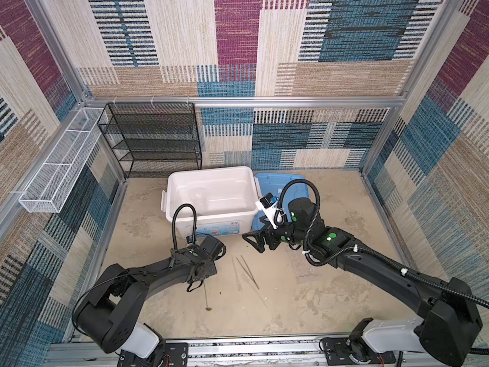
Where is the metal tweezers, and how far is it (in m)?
(251, 276), 0.901 m
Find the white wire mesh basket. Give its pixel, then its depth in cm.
(49, 192), 71.1 cm
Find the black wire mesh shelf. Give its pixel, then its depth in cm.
(143, 136), 110.9 cm
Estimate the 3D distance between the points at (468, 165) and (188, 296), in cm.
93.6
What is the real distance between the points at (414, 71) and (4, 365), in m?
1.492
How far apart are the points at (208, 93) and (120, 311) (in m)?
0.799
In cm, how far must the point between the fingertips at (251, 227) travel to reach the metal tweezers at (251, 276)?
22.7
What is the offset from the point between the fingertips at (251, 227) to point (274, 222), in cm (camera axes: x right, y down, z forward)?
5.6, -2.4, -9.8
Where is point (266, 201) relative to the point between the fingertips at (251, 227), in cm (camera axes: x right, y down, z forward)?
3.3, -8.2, -10.6
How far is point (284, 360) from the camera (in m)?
0.736
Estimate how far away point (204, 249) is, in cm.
73.3
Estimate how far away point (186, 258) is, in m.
0.637
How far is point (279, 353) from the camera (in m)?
0.761
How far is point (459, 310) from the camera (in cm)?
45.8
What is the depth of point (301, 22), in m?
0.787
